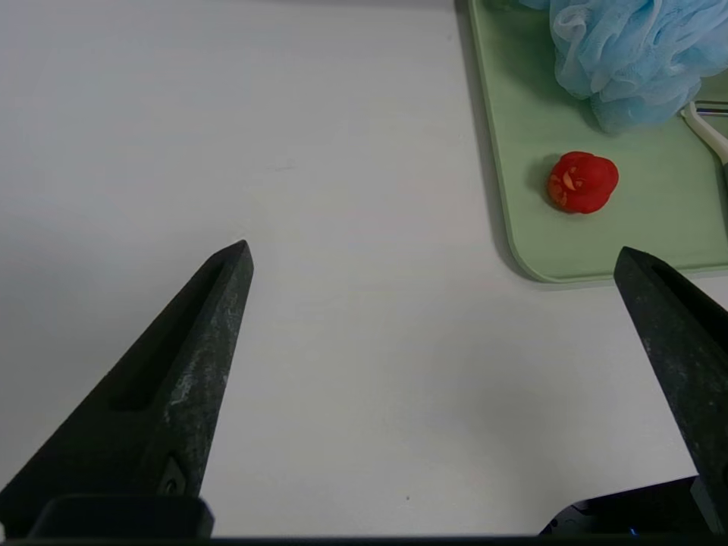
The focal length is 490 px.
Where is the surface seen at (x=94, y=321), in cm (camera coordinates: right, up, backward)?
(-15.2, -2.7, -28.6)

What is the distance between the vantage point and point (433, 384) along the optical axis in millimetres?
309

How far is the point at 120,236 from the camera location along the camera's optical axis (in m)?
0.299

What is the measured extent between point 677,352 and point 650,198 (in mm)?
324

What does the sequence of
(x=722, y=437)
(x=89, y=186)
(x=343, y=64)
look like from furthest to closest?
(x=343, y=64) → (x=89, y=186) → (x=722, y=437)

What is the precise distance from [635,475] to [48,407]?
1.189 feet

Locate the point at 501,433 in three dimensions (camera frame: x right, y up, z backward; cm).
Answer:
(8.9, -10.3, -30.9)

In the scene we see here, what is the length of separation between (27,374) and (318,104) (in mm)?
238

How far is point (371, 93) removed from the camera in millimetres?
349

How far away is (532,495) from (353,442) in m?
0.121

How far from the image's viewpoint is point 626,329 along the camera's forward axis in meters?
0.340

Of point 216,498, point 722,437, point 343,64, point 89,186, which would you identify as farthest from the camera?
point 343,64

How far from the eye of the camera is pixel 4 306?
0.919ft

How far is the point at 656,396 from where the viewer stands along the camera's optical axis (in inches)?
13.08

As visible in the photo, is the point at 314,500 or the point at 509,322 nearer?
the point at 314,500

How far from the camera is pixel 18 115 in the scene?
12.02 inches

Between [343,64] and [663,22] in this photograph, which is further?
[343,64]

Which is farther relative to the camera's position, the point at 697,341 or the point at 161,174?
the point at 161,174

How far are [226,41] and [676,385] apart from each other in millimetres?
342

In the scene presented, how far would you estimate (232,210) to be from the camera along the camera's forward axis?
31.3 cm

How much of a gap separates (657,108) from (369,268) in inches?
9.19

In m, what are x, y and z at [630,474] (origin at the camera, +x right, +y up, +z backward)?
(0.181, -0.136, -0.317)

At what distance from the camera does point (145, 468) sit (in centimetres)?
6.9
